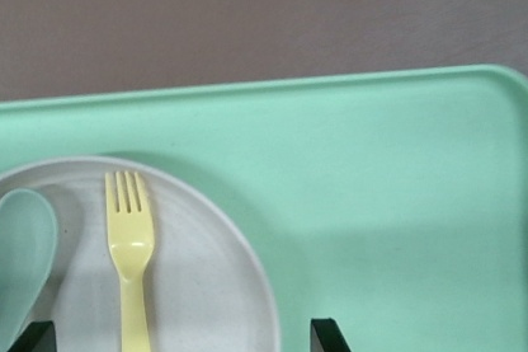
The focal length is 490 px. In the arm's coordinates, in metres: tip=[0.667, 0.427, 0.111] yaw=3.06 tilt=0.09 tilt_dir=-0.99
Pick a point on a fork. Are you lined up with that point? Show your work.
Fork: pixel (132, 306)
Where the gripper would land: (205, 252)
Error right in the image ≈ -0.041 m
Error up in the image ≈ -0.028 m
Image right, in the arm's axes = (cos(yaw), sin(yaw)) = (cos(3.06), sin(3.06)) = (-0.997, 0.082)
Image up, in the arm's axes = (-sin(yaw), cos(yaw)) = (-0.082, -0.997)
Move = error right × image right + error up × image up = -0.041 × (-0.997, 0.082) + (-0.028) × (-0.082, -0.997) = (0.043, 0.025) m
Goal = tip + move = (0.667, 0.427) + (0.043, 0.025) = (0.710, 0.452) m
Distance to move = √(0.043² + 0.025²) = 0.050 m
Lined up (within 0.02 m)? 0.050 ≥ 0.02, so no
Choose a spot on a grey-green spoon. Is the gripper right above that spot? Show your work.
Grey-green spoon: pixel (19, 262)
Where the gripper would land: (205, 252)
Error right in the image ≈ -0.104 m
Error up in the image ≈ -0.003 m
Image right, in the arm's axes = (cos(yaw), sin(yaw)) = (cos(3.06), sin(3.06)) = (-0.997, 0.082)
Image up, in the arm's axes = (-sin(yaw), cos(yaw)) = (-0.082, -0.997)
Move = error right × image right + error up × image up = -0.104 × (-0.997, 0.082) + (-0.003) × (-0.082, -0.997) = (0.104, -0.006) m
Goal = tip + move = (0.667, 0.427) + (0.104, -0.006) = (0.771, 0.421) m
Distance to move = √(0.104² + (-0.006)²) = 0.104 m
Lined up (within 0.02 m)? 0.104 ≥ 0.02, so no
